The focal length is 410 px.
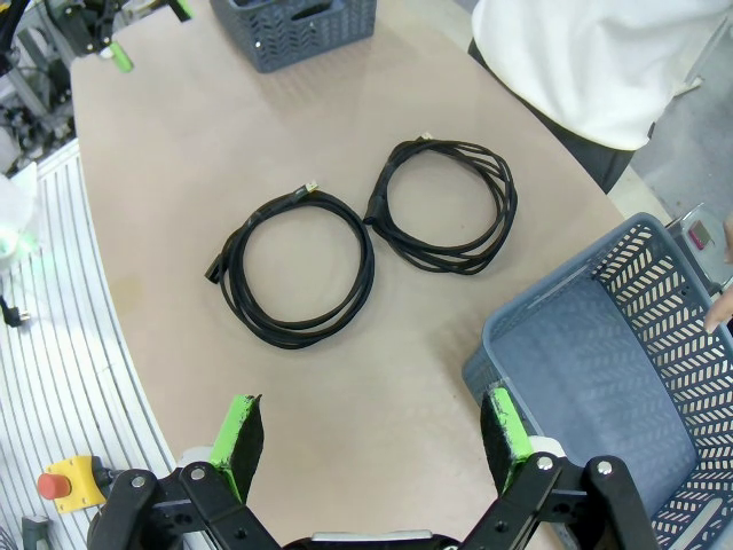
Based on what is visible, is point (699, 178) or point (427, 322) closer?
point (427, 322)

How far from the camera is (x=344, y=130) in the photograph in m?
0.509

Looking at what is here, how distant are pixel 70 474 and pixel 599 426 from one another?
659 mm

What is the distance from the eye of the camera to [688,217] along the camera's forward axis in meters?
1.049

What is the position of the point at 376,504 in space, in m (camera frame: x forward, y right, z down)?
(0.353, 0.009, 0.208)

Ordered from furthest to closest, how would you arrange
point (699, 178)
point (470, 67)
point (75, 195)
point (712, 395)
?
1. point (699, 178)
2. point (75, 195)
3. point (470, 67)
4. point (712, 395)

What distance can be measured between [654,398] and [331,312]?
0.379m

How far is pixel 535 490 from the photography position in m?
0.082

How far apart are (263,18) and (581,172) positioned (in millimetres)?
467

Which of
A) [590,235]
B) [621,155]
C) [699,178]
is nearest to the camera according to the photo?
[590,235]

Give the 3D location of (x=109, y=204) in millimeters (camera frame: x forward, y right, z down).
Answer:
(472, -343, -105)

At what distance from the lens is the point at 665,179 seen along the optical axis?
1.615 m

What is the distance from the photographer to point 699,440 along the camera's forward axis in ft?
1.145

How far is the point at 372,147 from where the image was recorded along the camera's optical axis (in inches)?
19.58

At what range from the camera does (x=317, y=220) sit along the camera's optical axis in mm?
460

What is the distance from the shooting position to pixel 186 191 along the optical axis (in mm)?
476

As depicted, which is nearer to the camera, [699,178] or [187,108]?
[187,108]

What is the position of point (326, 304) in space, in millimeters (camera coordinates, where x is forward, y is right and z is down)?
(424, -41, 21)

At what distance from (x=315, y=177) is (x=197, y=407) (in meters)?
0.291

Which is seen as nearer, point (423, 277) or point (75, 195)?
point (423, 277)

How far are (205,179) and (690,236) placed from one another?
52.66 inches

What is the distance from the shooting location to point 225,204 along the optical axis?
0.468m

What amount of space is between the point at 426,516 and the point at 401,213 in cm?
32.1
